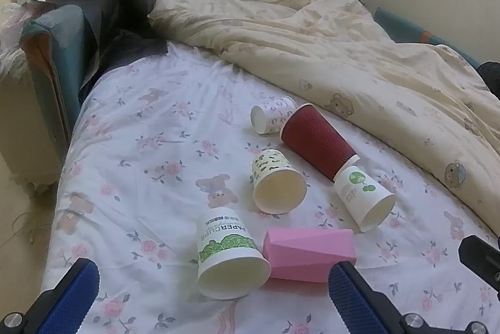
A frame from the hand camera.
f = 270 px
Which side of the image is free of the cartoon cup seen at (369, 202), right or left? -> left
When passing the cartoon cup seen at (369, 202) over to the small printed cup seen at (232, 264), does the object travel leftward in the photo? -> yes
